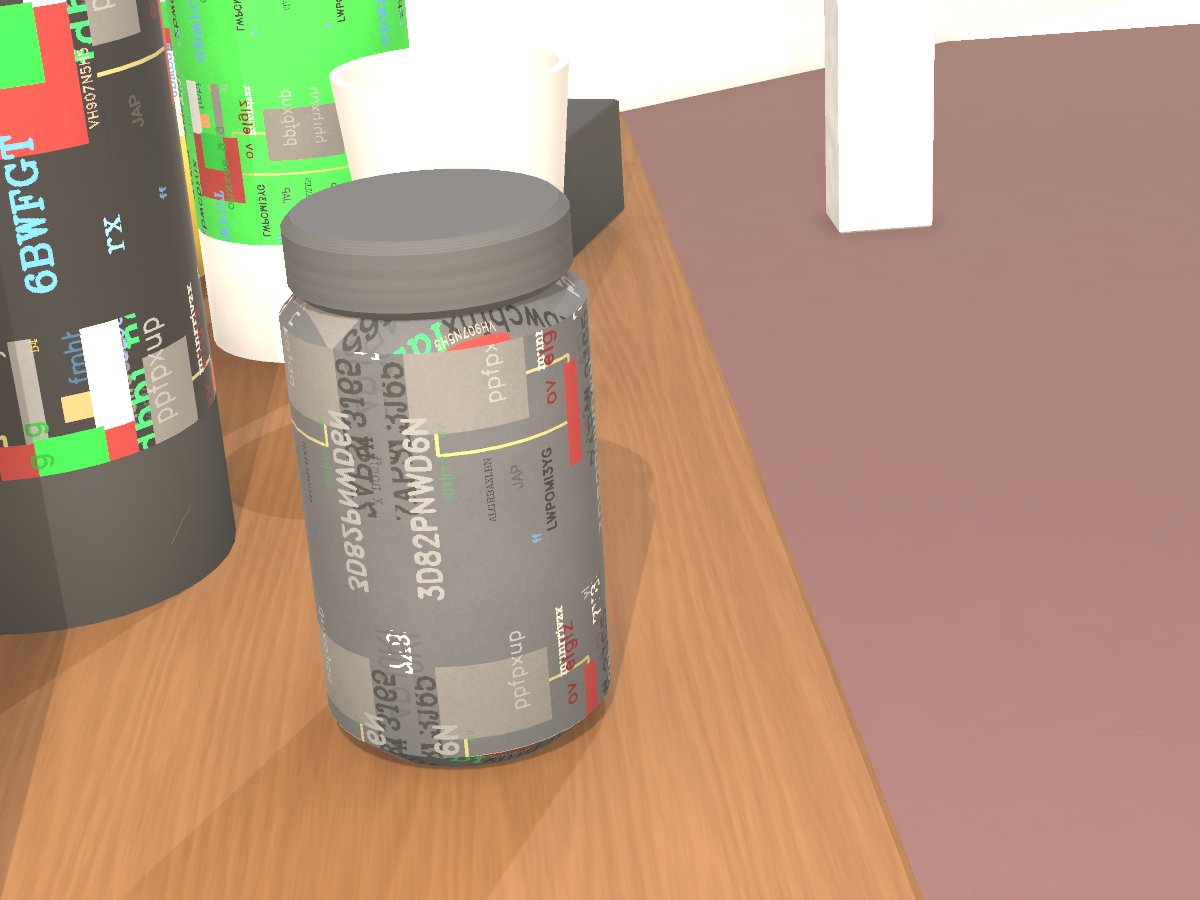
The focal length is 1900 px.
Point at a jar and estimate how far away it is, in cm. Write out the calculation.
Location: (447, 461)
Opposite edges: (425, 170), (461, 766)
Span in pixels = sqrt((461 - 425)**2 + (766 - 170)**2) = 597 px
Physical span ~ 12.1 cm
Distance from the camera = focal length * physical span / span in pixels = 1900 * 12.1 / 597 = 38.5 cm
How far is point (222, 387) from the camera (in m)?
0.60
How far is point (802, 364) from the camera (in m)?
2.90
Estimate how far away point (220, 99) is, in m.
0.59
